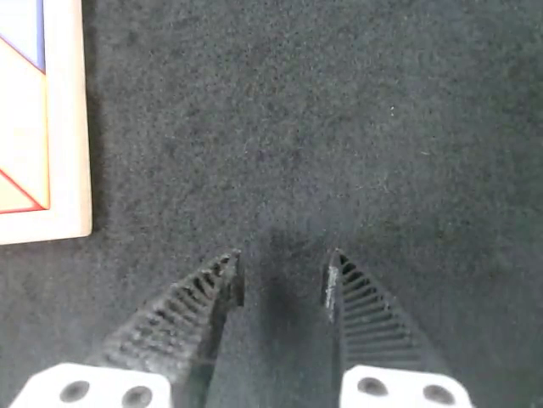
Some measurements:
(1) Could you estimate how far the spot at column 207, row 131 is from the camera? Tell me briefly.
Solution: The spot at column 207, row 131 sits about 6.3 inches away.
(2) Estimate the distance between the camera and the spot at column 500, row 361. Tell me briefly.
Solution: It's roughly 5.8 inches from the lens.
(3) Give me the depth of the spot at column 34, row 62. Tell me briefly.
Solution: It's 6.1 inches away.
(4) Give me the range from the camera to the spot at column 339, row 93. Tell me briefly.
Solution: Roughly 6.2 inches from the viewpoint.
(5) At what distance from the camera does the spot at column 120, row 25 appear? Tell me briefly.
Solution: It's roughly 6.4 inches from the lens.
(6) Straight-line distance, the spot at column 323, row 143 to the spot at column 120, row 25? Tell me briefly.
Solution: Roughly 3.9 inches.
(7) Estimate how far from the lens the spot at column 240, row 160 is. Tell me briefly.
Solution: 6.2 inches or so.
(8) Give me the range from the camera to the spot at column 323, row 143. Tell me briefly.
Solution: Approximately 6.2 inches.
